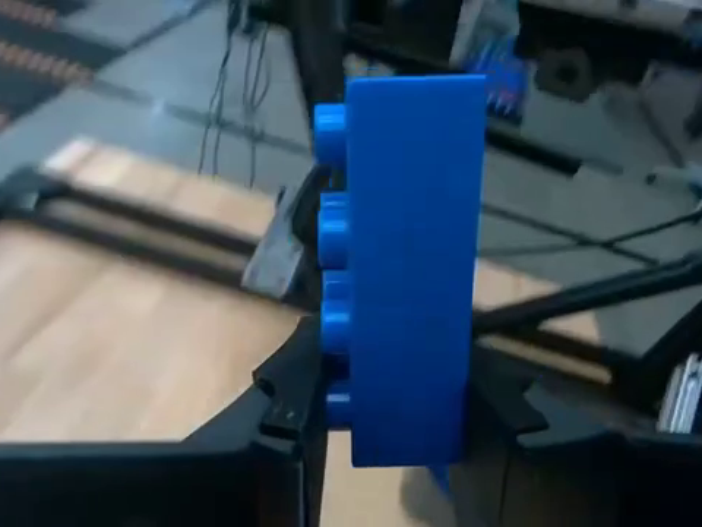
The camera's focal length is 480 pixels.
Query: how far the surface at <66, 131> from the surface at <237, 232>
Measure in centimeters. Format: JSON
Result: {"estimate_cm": 188.5}
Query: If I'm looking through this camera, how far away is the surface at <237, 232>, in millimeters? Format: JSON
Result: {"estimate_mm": 571}
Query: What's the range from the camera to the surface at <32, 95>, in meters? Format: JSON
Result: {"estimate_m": 2.129}
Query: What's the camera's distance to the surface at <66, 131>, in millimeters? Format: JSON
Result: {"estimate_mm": 2005}
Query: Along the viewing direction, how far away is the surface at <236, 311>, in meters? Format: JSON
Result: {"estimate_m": 0.498}
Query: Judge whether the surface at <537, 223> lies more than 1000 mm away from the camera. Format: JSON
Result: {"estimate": true}
